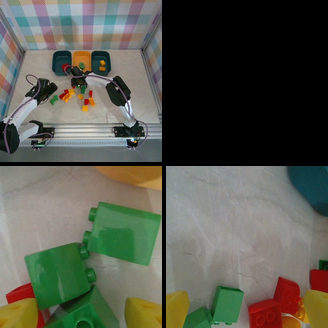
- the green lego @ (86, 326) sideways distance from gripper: Right by 0.1 inches
